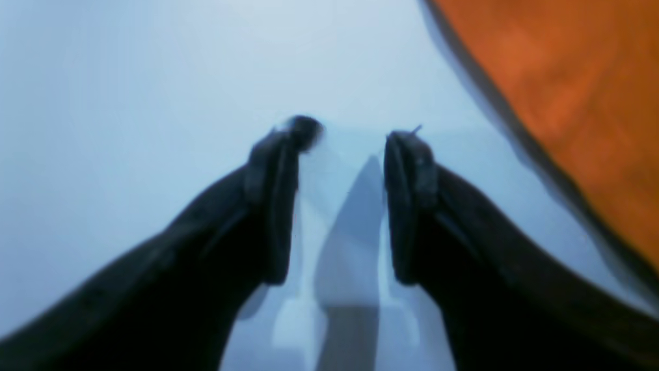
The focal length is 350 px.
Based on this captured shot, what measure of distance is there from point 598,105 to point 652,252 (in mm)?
59

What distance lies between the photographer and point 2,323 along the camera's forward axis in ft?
0.428

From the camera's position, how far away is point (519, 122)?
120 mm

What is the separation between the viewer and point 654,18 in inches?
4.33

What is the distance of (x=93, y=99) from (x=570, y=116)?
154 mm

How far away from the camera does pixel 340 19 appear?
4.28 inches

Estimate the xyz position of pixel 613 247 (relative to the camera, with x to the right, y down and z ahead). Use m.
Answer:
(0.112, 0.024, 0.134)

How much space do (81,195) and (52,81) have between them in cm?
3.6

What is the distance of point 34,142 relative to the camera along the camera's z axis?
0.113 m

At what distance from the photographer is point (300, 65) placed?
112mm

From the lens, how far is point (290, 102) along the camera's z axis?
0.116 metres

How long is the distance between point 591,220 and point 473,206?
0.296 feet

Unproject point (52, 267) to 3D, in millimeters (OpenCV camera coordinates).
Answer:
(-96, 28, 126)

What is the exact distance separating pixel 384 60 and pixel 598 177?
0.279ft

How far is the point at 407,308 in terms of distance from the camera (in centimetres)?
13.8

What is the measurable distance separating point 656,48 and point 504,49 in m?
0.053

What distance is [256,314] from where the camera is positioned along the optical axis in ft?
0.446

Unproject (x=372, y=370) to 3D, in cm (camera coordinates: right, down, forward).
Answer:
(1.8, 7.6, 14.5)
